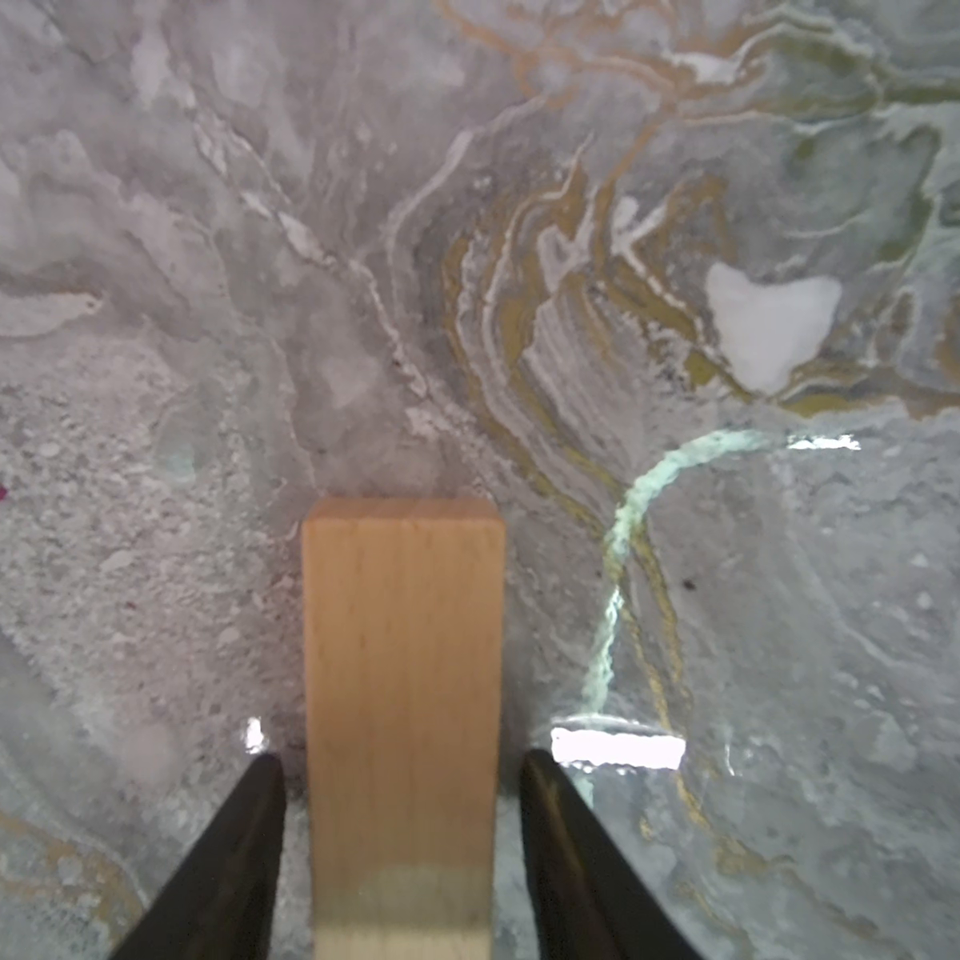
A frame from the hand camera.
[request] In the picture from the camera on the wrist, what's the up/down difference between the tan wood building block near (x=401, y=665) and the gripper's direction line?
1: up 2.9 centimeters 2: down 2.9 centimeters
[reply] 1: up 2.9 centimeters
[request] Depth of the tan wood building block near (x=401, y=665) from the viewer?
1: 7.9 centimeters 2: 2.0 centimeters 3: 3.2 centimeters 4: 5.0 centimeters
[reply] 1: 7.9 centimeters
